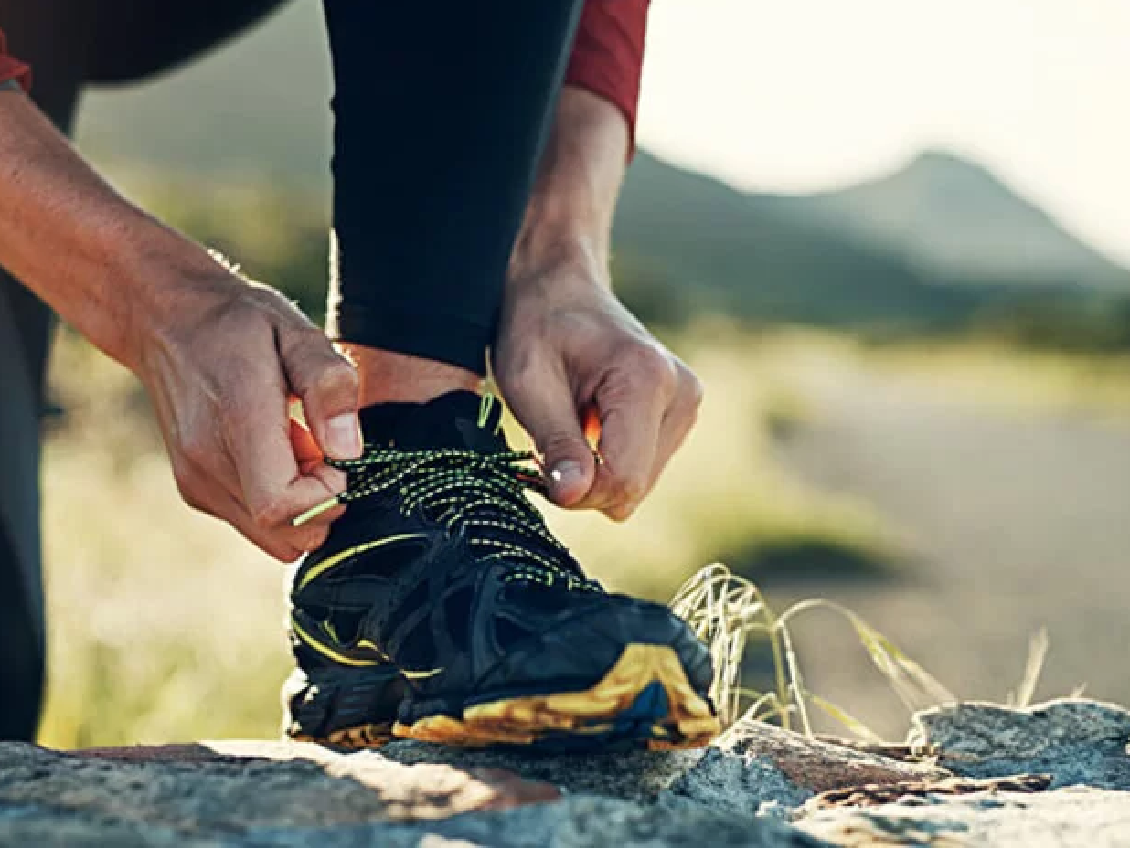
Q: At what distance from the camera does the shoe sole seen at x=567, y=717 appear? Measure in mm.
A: 920 mm
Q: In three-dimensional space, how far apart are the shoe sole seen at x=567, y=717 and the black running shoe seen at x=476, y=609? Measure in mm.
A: 76 mm
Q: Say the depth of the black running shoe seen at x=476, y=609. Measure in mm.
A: 968 mm
